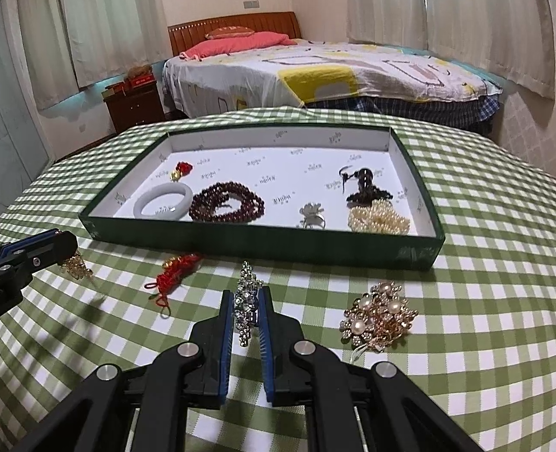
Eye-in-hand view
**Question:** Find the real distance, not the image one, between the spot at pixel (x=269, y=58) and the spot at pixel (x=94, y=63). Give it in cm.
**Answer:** 188.2 centimeters

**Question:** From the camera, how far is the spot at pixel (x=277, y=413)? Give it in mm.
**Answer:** 118 millimeters

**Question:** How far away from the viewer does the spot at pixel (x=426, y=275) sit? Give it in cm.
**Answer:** 18.1 centimeters

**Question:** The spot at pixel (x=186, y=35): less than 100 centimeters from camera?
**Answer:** no

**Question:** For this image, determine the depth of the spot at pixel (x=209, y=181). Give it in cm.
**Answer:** 30.3 centimeters

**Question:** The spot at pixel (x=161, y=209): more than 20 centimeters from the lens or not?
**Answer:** yes

